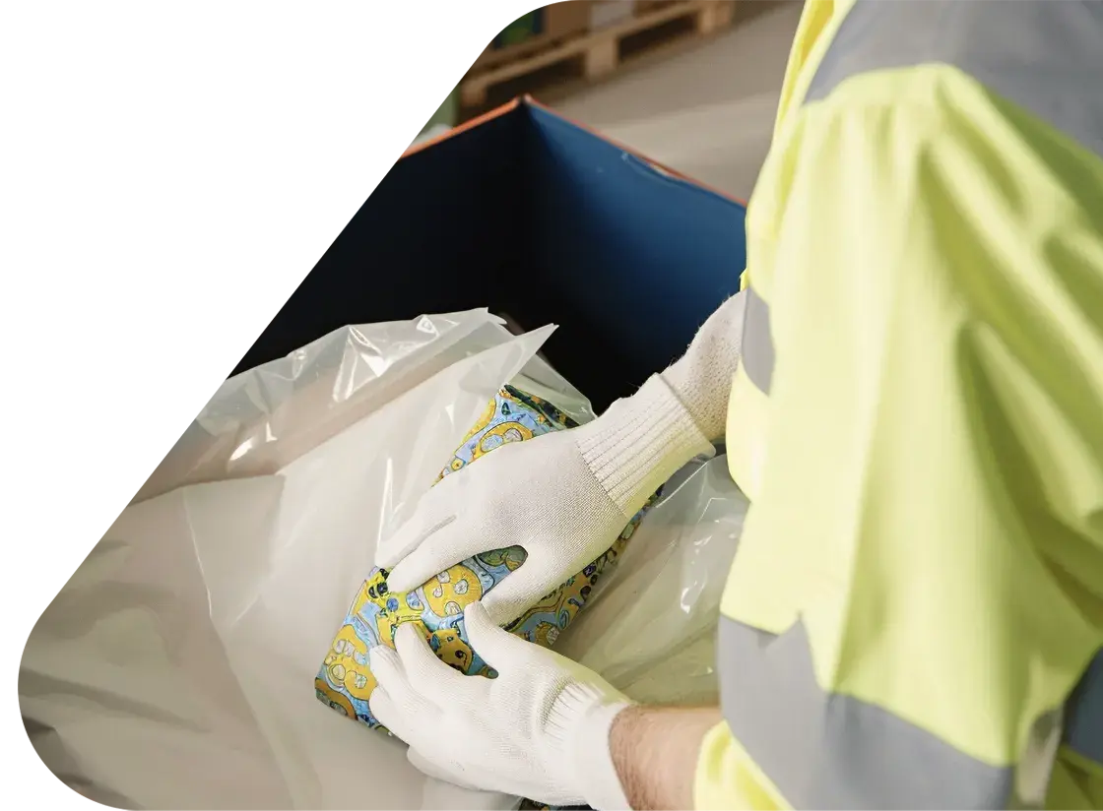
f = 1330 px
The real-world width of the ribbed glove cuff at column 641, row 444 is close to 6.6cm.
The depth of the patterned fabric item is 75.8cm.
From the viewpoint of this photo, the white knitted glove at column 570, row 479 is 75.2cm away.
